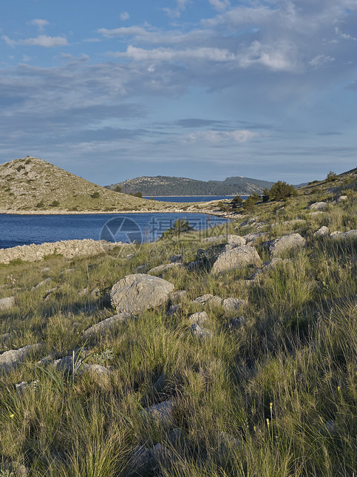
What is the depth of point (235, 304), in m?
4.871
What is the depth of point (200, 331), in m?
3.990
